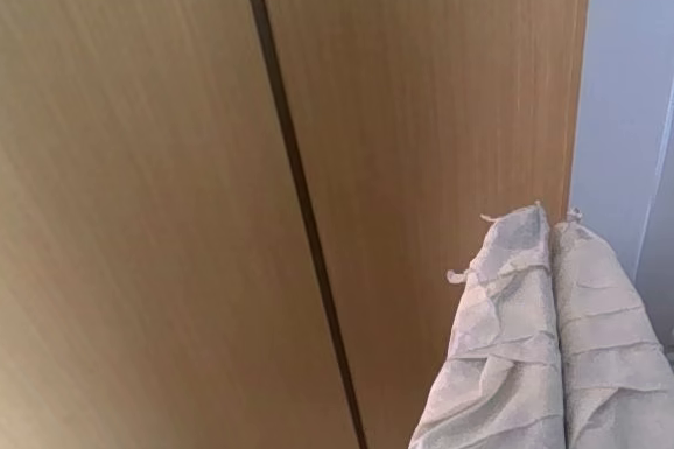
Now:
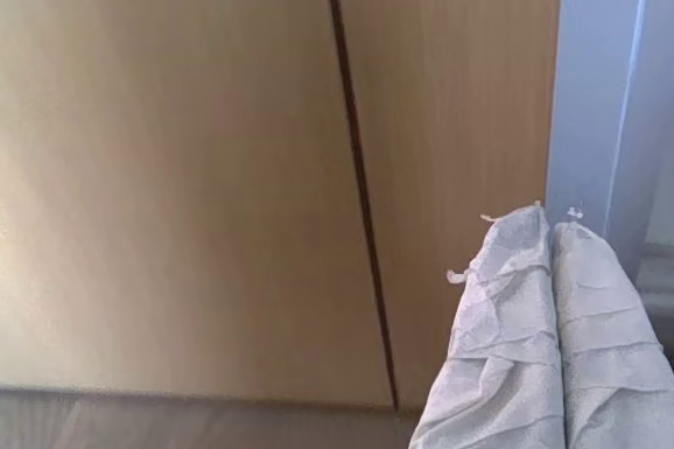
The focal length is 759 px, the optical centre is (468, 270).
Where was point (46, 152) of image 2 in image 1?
out of view
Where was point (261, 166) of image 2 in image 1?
[215, 305]
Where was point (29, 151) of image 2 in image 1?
out of view
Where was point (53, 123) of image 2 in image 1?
out of view
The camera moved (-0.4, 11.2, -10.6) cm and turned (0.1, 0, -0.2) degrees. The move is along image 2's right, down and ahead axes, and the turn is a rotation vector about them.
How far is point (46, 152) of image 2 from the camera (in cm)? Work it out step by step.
Same point in image 1: out of view, so can't triangulate
Estimated depth ≈ 64.2 cm
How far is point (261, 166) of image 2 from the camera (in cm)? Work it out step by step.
Same point in image 1: (215, 305)
Lens distortion: small
With the camera's turn undone = (215, 305) rotated by (-0.1, 0, 0.2) degrees = (215, 305)
Disparity in y = 305 − 166 = 139 px
Pixels from centre = 305 − 270 = 35 px
Depth = (focal length × move down − pixels from centre × move ahead) / disparity = (759 × 11.2 − 35 × (-10.6)) / 139 = (8500.8 − (-371)) / 139 = 8871.8 / 139 = 63.8 cm
